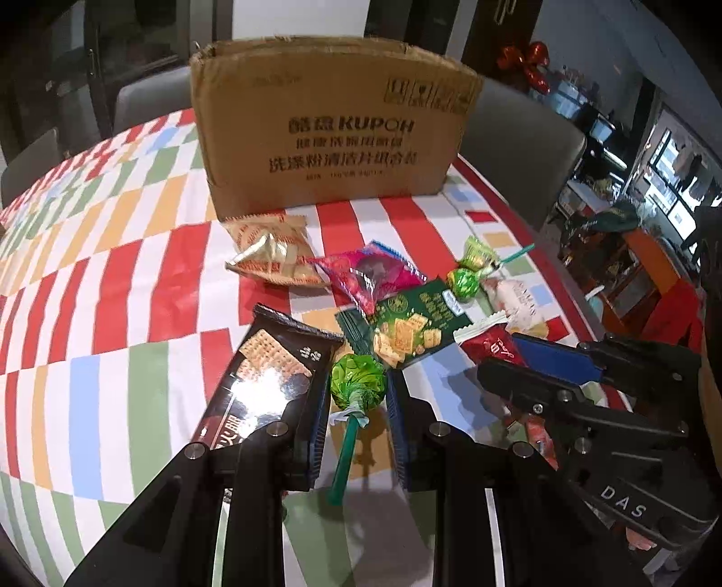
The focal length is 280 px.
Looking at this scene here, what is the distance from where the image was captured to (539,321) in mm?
181

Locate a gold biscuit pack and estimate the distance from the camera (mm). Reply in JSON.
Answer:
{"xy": [271, 252], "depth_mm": 164}

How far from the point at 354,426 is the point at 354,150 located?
203 millimetres

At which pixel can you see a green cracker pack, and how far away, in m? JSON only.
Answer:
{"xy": [411, 324], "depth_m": 0.180}

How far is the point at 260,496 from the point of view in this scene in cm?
5.1

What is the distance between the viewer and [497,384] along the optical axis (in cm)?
11.8

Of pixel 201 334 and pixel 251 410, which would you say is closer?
pixel 251 410

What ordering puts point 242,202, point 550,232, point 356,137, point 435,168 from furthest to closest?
point 550,232 → point 435,168 → point 242,202 → point 356,137

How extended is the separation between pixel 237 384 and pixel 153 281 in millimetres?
125

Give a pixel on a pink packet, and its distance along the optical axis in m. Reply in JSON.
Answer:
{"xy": [370, 276], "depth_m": 0.181}

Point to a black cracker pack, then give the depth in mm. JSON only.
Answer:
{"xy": [266, 375], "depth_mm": 145}

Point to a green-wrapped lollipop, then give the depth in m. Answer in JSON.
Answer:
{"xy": [358, 381], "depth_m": 0.112}

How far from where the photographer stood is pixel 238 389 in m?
0.138

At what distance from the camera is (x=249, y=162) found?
182 millimetres

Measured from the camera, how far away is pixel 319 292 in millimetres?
197

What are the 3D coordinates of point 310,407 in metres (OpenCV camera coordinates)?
(-0.016, 0.035, 0.091)

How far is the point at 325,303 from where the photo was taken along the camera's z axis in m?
0.193

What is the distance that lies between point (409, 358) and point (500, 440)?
0.088 meters

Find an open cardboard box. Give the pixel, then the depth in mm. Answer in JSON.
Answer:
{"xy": [334, 136], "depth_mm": 186}

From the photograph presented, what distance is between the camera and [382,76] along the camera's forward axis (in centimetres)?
14.6

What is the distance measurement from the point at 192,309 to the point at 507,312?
23.0 cm

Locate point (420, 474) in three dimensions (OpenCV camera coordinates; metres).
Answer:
(0.018, 0.048, 0.068)

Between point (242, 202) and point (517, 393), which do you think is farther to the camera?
point (242, 202)
